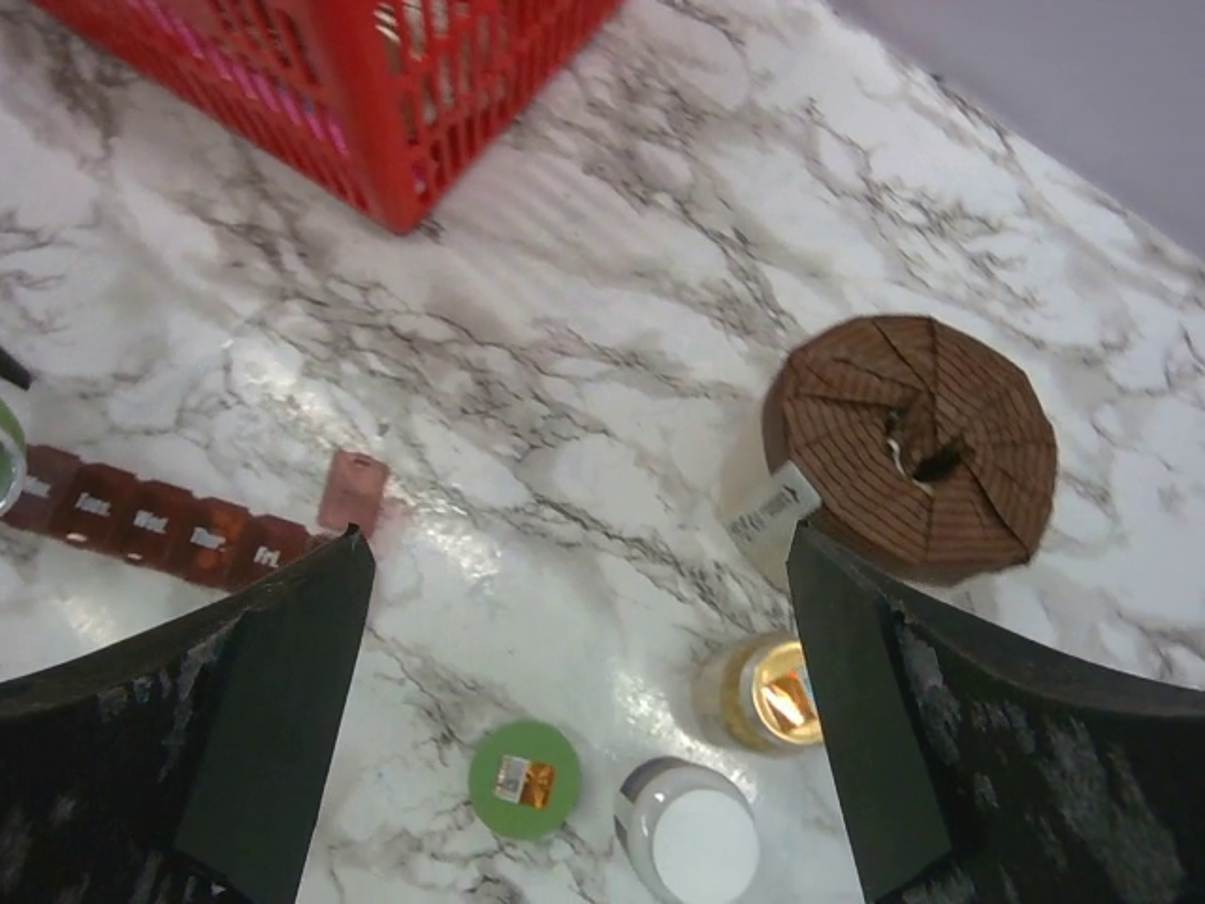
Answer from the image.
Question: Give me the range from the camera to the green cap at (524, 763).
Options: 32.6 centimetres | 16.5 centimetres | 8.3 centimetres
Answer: 32.6 centimetres

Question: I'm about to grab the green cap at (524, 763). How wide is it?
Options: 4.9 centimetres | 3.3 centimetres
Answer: 4.9 centimetres

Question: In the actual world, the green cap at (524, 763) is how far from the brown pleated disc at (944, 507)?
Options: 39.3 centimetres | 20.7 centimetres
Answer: 20.7 centimetres

